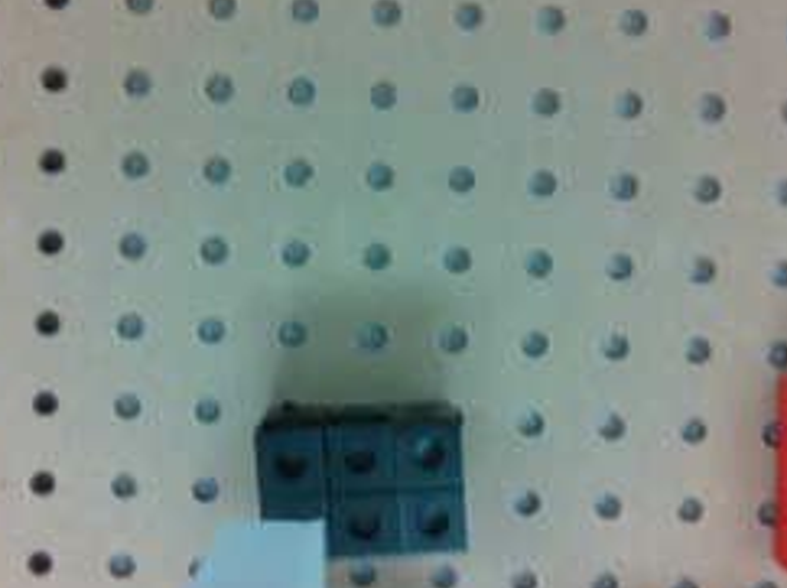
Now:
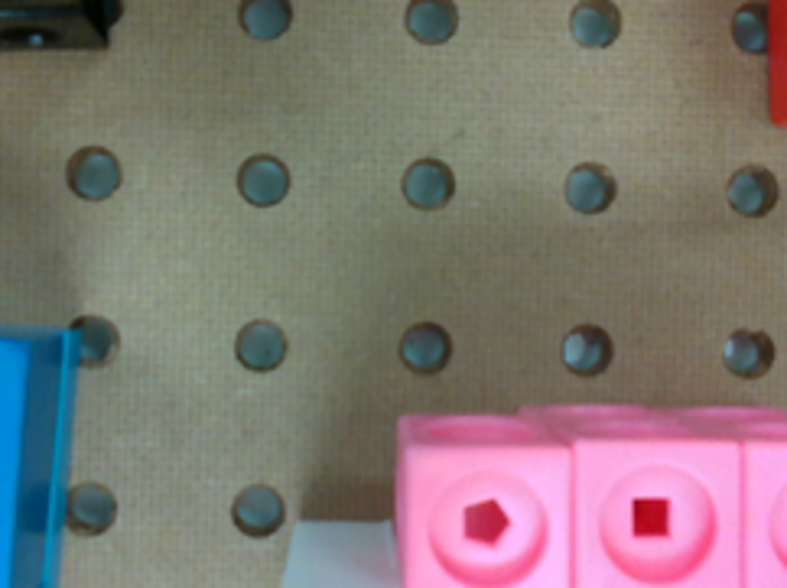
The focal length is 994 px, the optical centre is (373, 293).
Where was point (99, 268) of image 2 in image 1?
out of view
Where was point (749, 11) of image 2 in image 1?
[767, 504]
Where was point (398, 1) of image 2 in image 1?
[592, 498]
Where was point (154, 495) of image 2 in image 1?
out of view
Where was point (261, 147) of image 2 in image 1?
[523, 566]
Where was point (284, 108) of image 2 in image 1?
[535, 548]
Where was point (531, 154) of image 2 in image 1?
[655, 572]
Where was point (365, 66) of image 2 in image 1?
[575, 529]
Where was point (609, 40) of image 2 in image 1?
[696, 516]
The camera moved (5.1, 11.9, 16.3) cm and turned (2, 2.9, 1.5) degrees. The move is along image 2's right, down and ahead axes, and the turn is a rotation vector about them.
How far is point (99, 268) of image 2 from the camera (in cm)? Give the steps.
Same point in image 1: out of view, so can't triangulate
Depth by eye ≈ 15.1 cm
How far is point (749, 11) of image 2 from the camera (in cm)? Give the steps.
Same point in image 1: (767, 504)
Lens distortion: small
With the camera's turn undone = (767, 504) rotated by (-2, -2.9, -1.5) degrees = (718, 527)
Shift in y = 527 − 11 = 516 px
Pixels from centre = 527 − 293 = 234 px
Depth = (focal length × move down − pixels from centre × move ahead) ÷ shift = (994 × 11.9 − 234 × 16.3) ÷ 516 = (11828.6 − 3814.2) ÷ 516 = 8014.4 ÷ 516 = 15.5 cm
